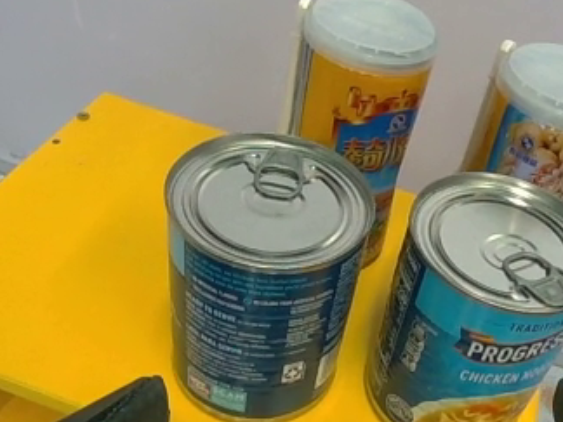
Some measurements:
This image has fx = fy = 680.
Relative to where the hand is now, is the silver pull-tab lid at (x=549, y=289) left or right? Reply in plain English.
Relative to the end effector, the silver pull-tab lid at (x=549, y=289) falls on the right.
How far should I advance the hand so its fingertips are level with the tall picture-labelled can at (x=364, y=42)? Reply in plain English.
To be level with the tall picture-labelled can at (x=364, y=42), the gripper must still advance 21.0 cm.
For the next grasp on the small can at (x=503, y=264), shift left or shift right? Reply in plain English.
To reach the small can at (x=503, y=264), the hand has to go right.
Question for the scene: gripper goes 20 cm ahead in its facing direction — is the small can at (x=503, y=264) still beyond it?
no
how far ahead along the gripper direction is the silver pull-tab lid at (x=549, y=289)
Reply in plain English.
Only counting the approach direction, the silver pull-tab lid at (x=549, y=289) is forward of the fingertip plane by 9.8 cm.
